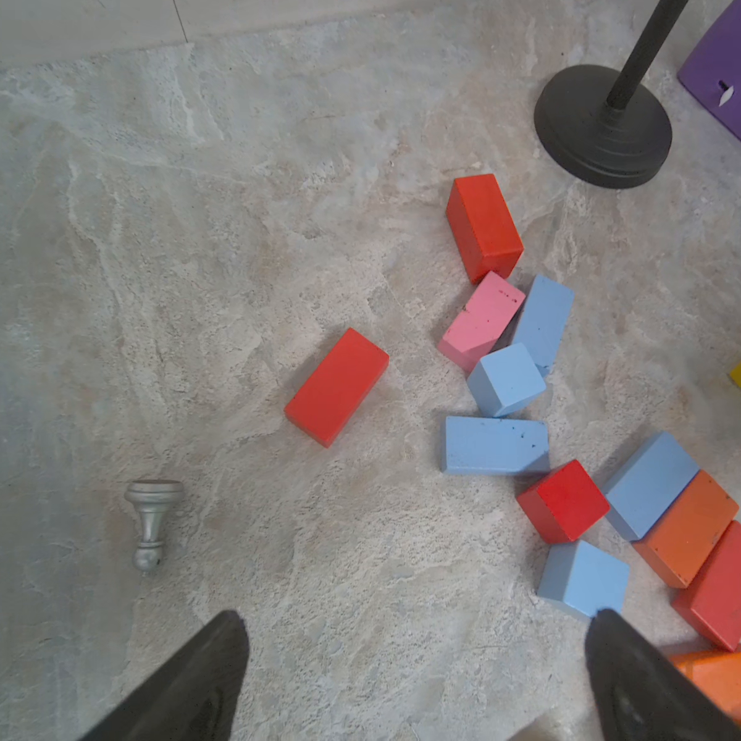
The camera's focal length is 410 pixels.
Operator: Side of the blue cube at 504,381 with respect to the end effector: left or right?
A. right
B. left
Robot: A
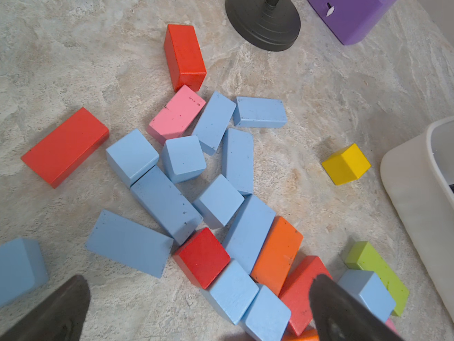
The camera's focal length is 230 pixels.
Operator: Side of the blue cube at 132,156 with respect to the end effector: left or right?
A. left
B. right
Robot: A
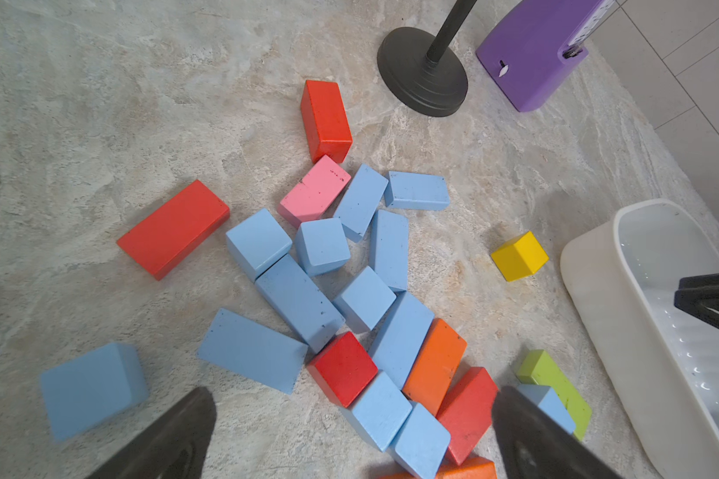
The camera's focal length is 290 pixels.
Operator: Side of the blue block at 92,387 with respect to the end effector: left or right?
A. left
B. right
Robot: A
